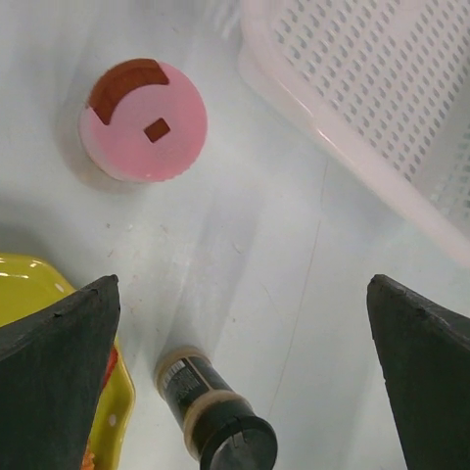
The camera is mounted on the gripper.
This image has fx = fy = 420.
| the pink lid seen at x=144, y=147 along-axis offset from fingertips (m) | 0.049 |
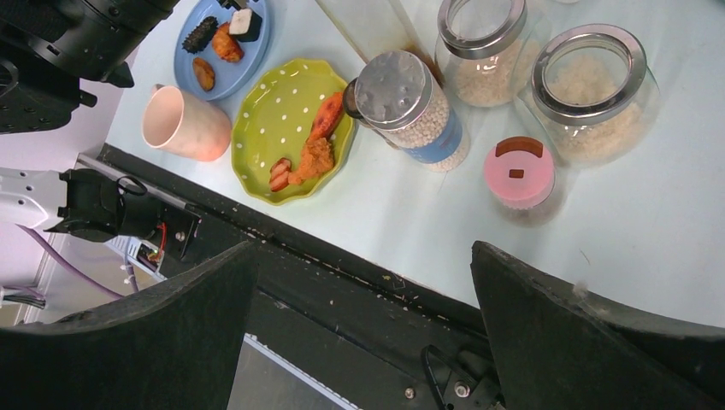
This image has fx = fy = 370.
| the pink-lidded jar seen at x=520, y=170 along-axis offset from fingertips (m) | 0.100 |
